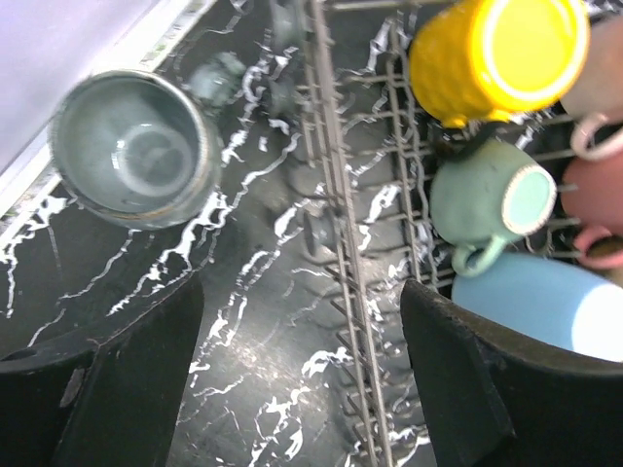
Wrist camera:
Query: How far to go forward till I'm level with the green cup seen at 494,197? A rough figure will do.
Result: 12 cm
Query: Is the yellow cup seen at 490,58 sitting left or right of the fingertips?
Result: right
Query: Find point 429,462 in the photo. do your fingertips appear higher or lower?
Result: higher
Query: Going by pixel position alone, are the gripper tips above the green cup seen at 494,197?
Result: no
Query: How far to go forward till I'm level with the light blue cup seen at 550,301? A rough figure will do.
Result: 5 cm
